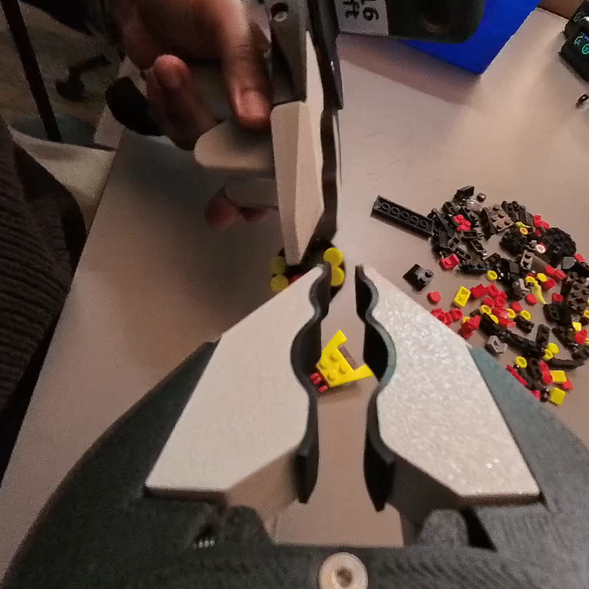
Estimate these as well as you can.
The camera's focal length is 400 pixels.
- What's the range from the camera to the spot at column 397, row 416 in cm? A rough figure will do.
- Approximately 7 centimeters
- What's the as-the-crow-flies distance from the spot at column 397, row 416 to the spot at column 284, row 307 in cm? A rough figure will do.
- Approximately 5 centimeters
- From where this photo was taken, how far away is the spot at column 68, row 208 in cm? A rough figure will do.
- Approximately 26 centimeters
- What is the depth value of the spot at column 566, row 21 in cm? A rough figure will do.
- Approximately 66 centimeters
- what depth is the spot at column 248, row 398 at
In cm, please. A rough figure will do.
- Approximately 8 centimeters
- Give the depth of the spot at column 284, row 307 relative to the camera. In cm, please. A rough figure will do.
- Approximately 11 centimeters
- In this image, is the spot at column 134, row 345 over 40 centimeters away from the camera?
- No
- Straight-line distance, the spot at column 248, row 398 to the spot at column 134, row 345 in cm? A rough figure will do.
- Approximately 14 centimeters
